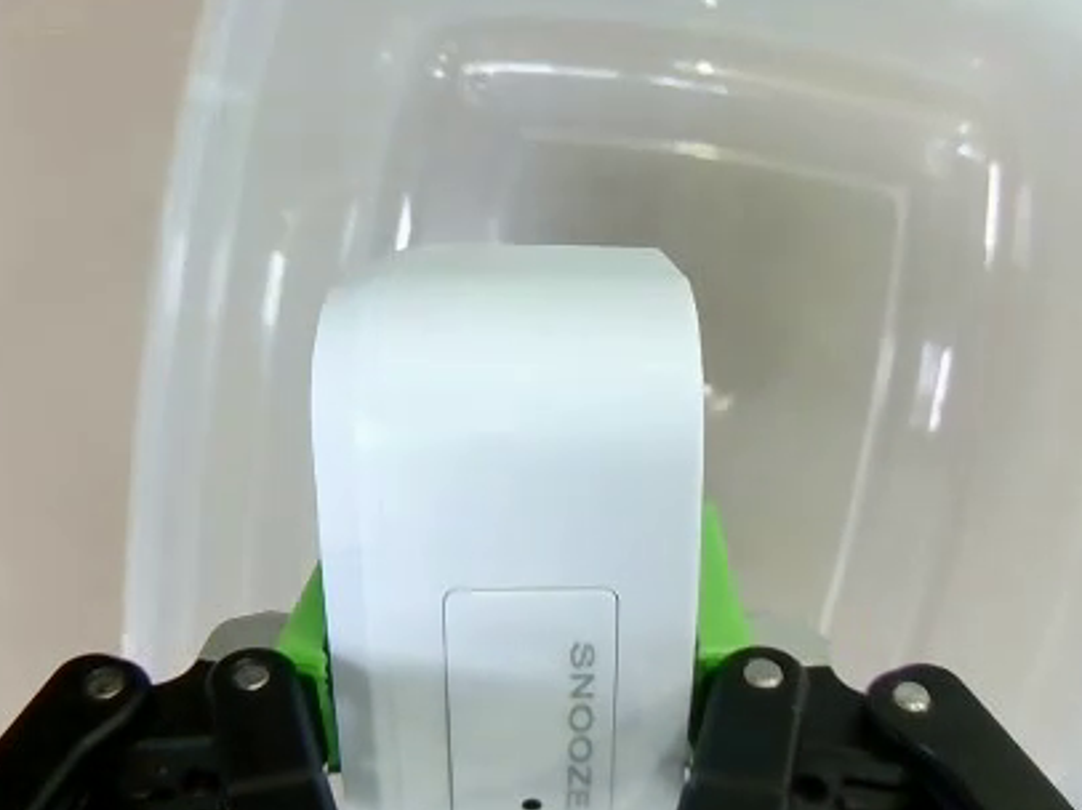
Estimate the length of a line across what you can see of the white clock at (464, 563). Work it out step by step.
Actual size ≈ 4.3 cm
Edge pixels: (323, 563), (699, 563)
Size in the image = 699 - 323 = 376 px
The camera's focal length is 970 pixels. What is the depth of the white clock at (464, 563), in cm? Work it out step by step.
Distance = focal length * actual size / size in the image = 970 * 4.3 / 376 = 11.1 cm
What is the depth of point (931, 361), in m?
0.250
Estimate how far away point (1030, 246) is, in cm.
23.5
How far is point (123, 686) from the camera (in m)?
0.096
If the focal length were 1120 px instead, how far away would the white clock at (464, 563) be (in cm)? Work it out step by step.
Distance = focal length * actual size / size in the image = 1120 * 4.3 / 376 = 12.8 cm
